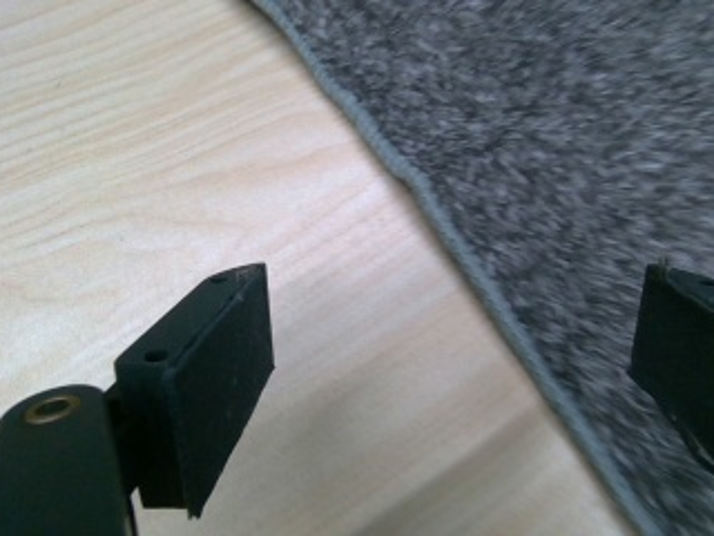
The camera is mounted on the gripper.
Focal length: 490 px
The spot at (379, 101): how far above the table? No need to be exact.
About 0 in.
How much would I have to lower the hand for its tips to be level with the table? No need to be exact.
About 1 in.
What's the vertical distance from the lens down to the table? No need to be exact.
About 5 in.
